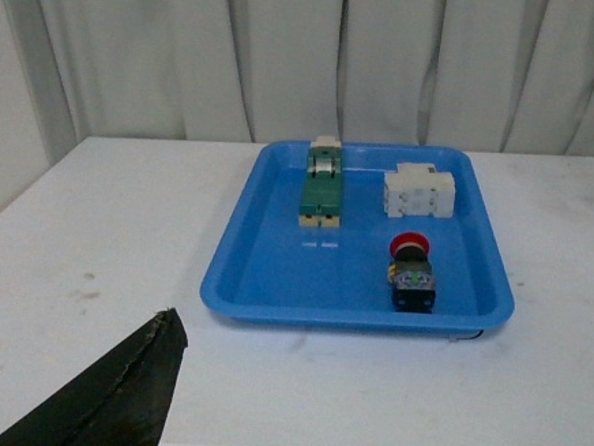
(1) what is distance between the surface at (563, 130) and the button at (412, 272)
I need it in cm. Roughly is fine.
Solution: I get 38 cm.
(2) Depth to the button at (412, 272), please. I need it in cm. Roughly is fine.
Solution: The depth is 47 cm.
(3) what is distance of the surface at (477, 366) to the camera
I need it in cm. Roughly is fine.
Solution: Roughly 43 cm from the viewpoint.
